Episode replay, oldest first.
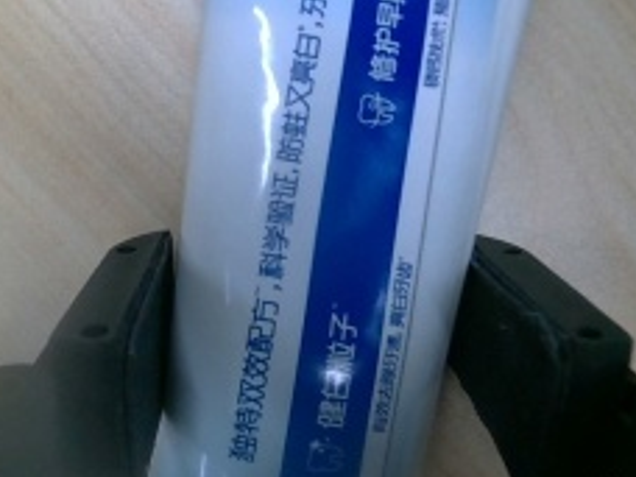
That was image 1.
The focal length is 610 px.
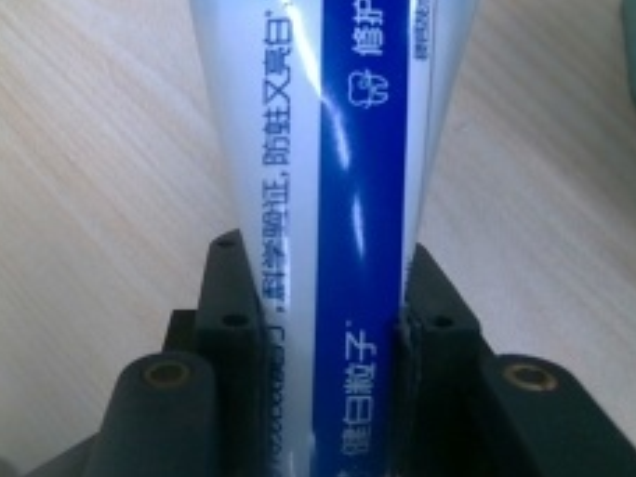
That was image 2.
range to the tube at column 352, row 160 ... 7.7 cm
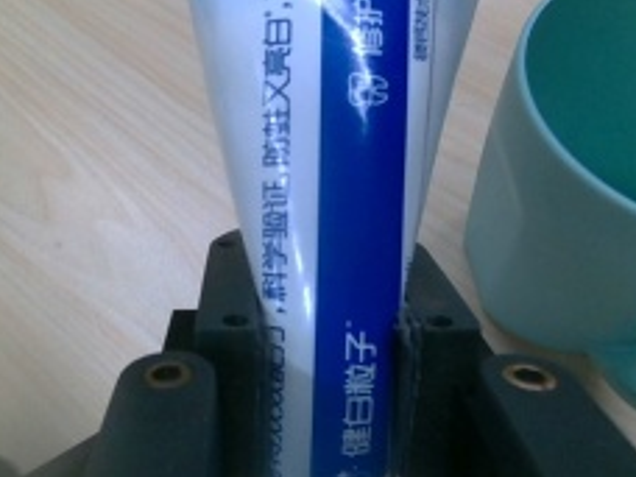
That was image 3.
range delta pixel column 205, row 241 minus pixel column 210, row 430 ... 18.3 cm
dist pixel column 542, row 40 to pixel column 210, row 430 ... 14.8 cm
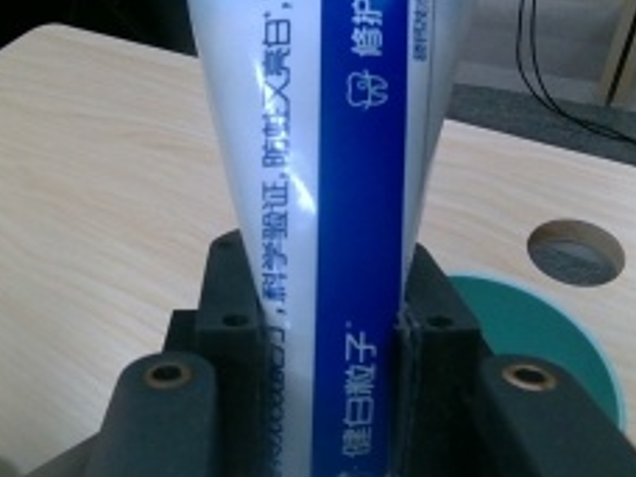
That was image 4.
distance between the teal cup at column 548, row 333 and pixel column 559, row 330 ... 0.5 cm
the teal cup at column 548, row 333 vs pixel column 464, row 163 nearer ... The teal cup at column 548, row 333
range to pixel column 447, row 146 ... 42.3 cm
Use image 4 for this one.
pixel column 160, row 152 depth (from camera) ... 44.5 cm
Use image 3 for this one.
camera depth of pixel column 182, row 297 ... 23.2 cm
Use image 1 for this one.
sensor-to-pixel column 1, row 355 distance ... 10.5 cm
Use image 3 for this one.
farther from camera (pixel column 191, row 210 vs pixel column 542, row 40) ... Pixel column 191, row 210
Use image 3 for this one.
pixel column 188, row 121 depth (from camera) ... 27.3 cm
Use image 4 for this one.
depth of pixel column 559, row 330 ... 20.7 cm
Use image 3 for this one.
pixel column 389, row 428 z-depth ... 8.7 cm
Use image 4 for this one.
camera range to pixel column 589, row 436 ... 6.3 cm
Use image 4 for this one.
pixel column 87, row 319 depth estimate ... 34.2 cm
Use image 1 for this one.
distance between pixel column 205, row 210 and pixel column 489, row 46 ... 4.1 cm
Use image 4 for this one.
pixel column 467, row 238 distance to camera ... 36.4 cm
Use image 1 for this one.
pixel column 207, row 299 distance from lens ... 7.4 cm
